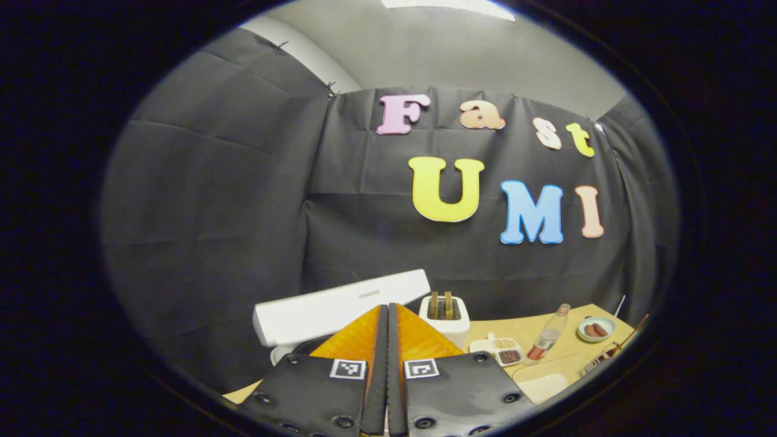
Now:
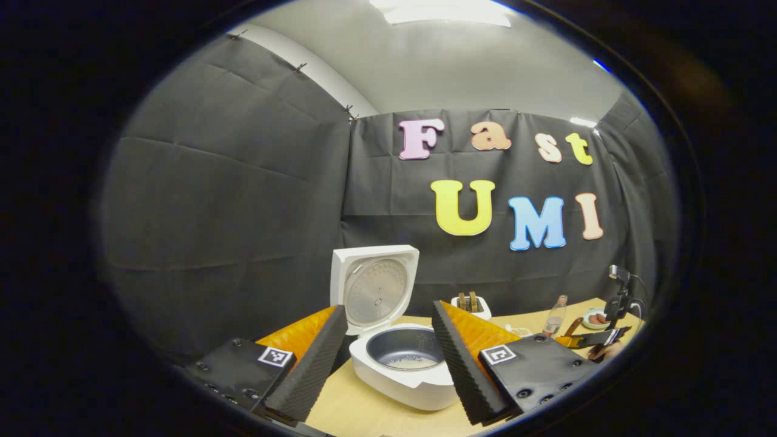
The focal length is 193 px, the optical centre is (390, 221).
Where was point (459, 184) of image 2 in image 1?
[442, 162]
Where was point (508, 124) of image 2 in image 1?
[503, 105]
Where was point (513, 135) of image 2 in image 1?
[508, 116]
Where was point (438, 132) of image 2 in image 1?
[423, 108]
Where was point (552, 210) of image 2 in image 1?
[550, 200]
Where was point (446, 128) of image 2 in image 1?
[432, 104]
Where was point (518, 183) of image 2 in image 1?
[511, 167]
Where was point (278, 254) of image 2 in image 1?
[227, 233]
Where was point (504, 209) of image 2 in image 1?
[495, 194]
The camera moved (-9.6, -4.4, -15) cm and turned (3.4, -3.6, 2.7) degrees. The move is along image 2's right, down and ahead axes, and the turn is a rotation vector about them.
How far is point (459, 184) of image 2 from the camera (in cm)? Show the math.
Same point in image 1: (442, 162)
Lens distortion: too large to triangulate
Depth ≈ 100.4 cm
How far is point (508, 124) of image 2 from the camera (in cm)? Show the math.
Same point in image 1: (503, 105)
Lens distortion: too large to triangulate
Depth ≈ 95.4 cm
